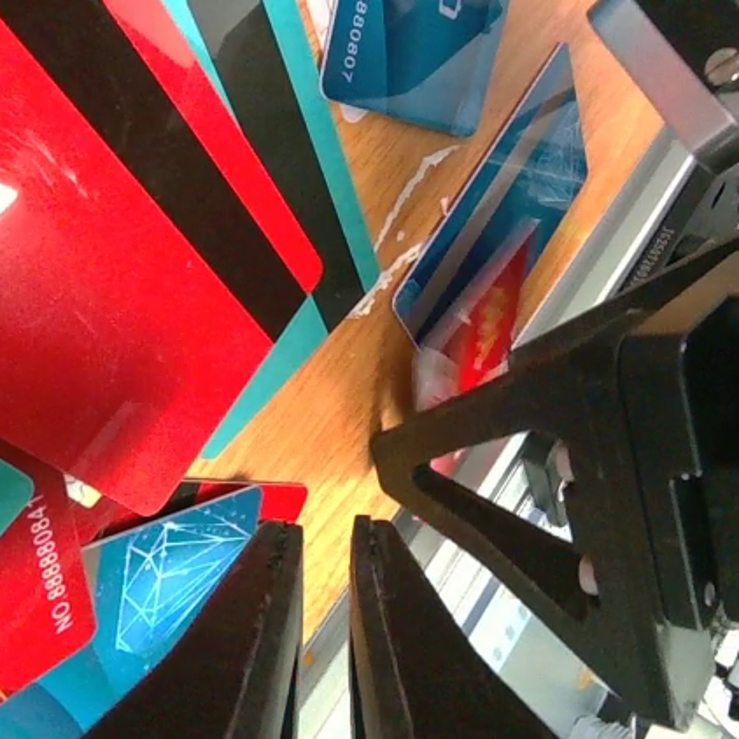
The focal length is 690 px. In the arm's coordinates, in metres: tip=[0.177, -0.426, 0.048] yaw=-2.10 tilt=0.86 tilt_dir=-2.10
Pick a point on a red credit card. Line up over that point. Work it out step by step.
Red credit card: at (18, 617)
Spot straight below the gripper: (182, 460)
Error right in the picture ≈ -0.031 m
Error up in the picture ≈ -0.011 m
Picture right, in the arm's axes = (cos(yaw), sin(yaw)) = (cos(-2.10), sin(-2.10)) = (-0.505, -0.863)
Picture up, in the arm's axes = (-sin(yaw), cos(yaw)) = (0.863, -0.505)
Move = error right × picture right + error up × picture up = -0.031 × (-0.505, -0.863) + (-0.011) × (0.863, -0.505) = (0.006, 0.032) m
Target = tip + move = (0.177, -0.426) + (0.006, 0.032) = (0.183, -0.394) m
Distance to move = √(0.006² + 0.032²) = 0.033 m
Lined up already (within 0.02 m)? 0.033 ≥ 0.02, so no
